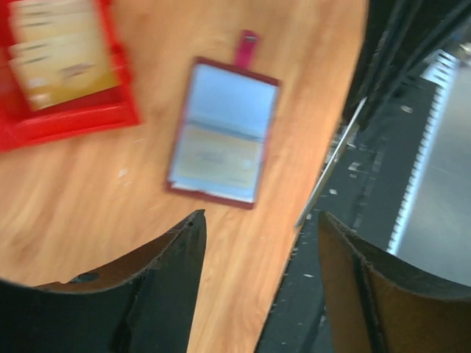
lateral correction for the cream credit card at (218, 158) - left
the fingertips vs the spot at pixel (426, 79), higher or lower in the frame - lower
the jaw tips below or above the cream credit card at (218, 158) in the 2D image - below
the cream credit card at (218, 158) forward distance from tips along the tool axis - 16 centimetres
